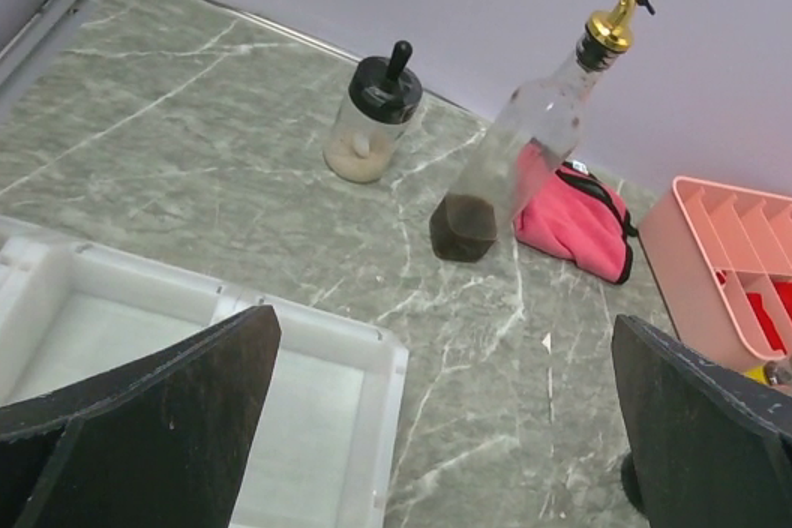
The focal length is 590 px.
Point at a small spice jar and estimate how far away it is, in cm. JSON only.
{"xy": [384, 93], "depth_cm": 50.5}
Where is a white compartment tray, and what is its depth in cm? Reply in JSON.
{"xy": [77, 308], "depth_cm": 40.1}
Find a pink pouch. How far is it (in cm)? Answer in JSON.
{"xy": [575, 221], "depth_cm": 67.1}
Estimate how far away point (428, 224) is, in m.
0.60
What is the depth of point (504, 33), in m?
0.65
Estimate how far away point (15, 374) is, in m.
0.35
